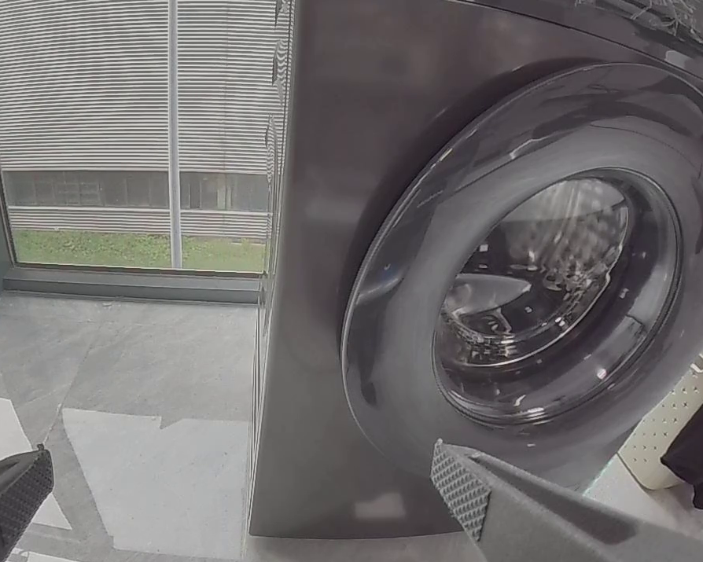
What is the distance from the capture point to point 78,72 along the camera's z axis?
78.7 centimetres

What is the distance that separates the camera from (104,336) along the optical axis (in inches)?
35.52

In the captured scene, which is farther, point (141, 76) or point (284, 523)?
point (141, 76)

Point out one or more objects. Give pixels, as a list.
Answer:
- basket [690, 403]

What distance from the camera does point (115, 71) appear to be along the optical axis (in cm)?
81.4

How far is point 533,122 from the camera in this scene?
0.30 meters

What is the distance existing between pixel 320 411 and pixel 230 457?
379mm

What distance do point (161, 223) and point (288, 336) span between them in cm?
84.1

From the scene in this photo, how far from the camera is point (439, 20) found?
0.26 meters

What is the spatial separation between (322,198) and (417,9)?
0.511ft

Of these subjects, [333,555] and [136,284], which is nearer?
[333,555]

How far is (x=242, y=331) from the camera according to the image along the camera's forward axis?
1044mm

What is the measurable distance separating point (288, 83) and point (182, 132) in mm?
791

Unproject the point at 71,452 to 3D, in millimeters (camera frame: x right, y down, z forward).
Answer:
(-495, 335, 609)

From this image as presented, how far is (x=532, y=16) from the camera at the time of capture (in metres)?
0.27

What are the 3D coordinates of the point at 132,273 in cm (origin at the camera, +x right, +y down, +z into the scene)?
(-63.2, -1.4, 107.8)

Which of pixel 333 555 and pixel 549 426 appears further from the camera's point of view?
pixel 333 555

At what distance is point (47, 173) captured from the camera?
89.0 centimetres
